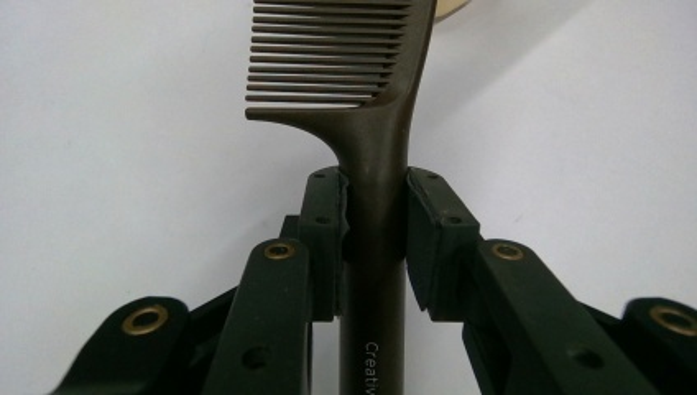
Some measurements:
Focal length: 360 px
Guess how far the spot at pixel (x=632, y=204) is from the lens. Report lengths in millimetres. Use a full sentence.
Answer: The spot at pixel (x=632, y=204) appears at a camera distance of 162 millimetres.
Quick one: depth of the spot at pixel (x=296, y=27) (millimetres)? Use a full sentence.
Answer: From the viewpoint of this photo, the spot at pixel (x=296, y=27) is 92 millimetres away.
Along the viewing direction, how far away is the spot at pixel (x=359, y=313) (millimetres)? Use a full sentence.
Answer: As far as I can tell, the spot at pixel (x=359, y=313) is 91 millimetres from the camera.
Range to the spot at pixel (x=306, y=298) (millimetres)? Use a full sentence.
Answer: Looking through the camera, the spot at pixel (x=306, y=298) is about 61 millimetres away.
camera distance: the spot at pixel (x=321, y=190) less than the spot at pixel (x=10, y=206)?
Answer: Yes.
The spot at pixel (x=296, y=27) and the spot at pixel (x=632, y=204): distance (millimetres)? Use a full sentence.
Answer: The spot at pixel (x=632, y=204) lies at a distance from the spot at pixel (x=296, y=27) of about 166 millimetres.
